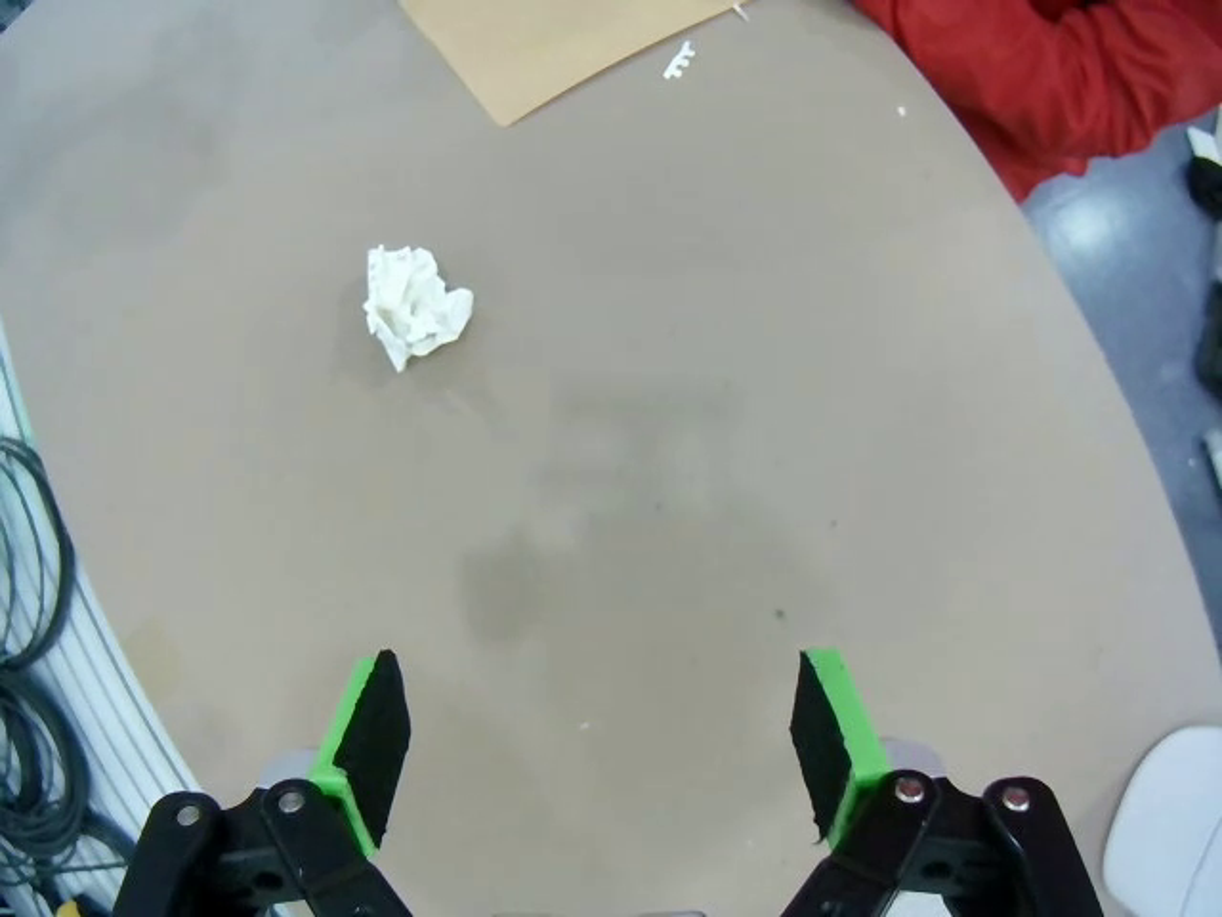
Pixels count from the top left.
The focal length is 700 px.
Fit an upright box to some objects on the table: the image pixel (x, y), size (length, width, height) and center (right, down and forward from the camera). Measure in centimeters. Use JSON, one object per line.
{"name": "crumpled white paper", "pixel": [409, 308], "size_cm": [5.5, 4.8, 3.0], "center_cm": [-9.6, -8.0, 32.9]}

